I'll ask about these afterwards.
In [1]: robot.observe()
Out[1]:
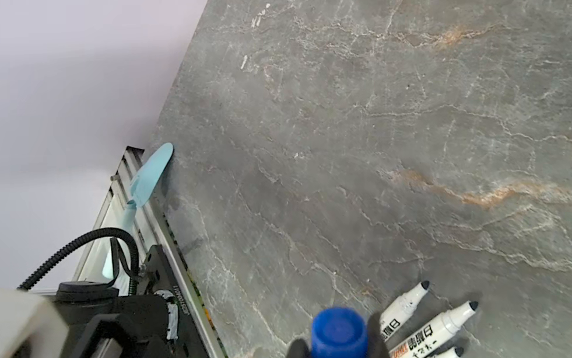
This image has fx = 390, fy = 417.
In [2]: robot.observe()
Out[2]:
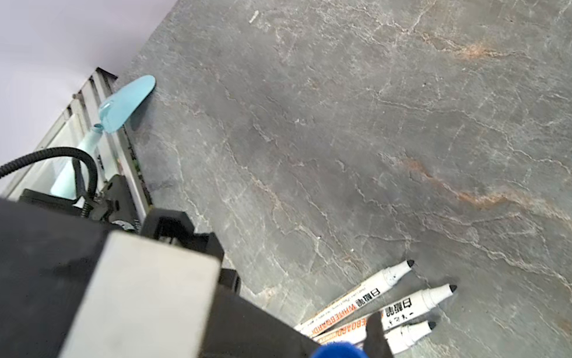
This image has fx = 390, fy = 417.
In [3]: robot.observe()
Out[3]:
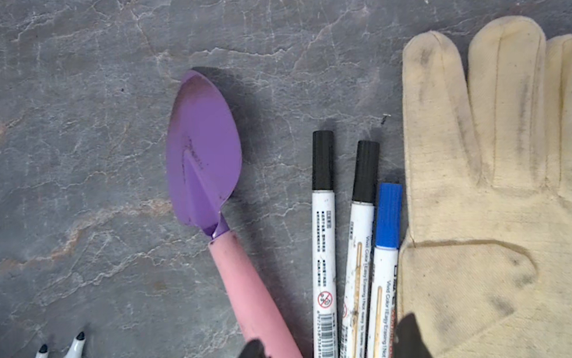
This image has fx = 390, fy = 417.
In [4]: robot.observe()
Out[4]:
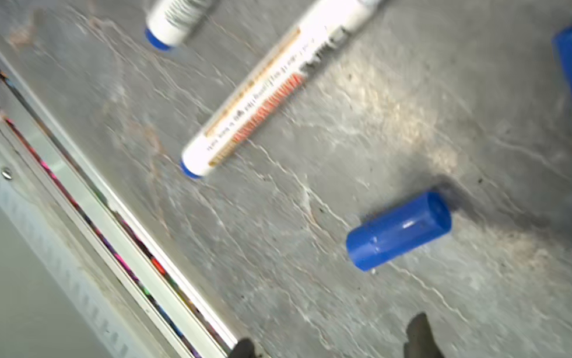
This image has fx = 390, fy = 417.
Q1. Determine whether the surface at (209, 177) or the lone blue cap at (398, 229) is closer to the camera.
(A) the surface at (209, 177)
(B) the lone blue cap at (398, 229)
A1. (B) the lone blue cap at (398, 229)

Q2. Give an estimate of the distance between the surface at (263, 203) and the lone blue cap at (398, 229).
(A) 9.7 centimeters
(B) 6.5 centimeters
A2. (B) 6.5 centimeters

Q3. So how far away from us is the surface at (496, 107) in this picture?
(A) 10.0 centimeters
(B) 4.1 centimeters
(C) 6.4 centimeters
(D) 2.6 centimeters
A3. (A) 10.0 centimeters

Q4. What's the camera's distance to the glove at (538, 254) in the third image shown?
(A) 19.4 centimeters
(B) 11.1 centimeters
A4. (A) 19.4 centimeters

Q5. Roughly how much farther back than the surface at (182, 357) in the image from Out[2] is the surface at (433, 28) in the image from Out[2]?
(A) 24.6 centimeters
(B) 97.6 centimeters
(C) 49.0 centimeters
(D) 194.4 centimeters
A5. (A) 24.6 centimeters

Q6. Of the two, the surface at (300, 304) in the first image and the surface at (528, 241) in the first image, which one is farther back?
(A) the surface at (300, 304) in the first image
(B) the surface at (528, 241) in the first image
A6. (A) the surface at (300, 304) in the first image

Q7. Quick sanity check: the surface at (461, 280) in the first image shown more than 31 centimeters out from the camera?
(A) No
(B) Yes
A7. (A) No

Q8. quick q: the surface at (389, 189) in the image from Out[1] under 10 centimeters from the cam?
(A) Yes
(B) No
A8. (B) No

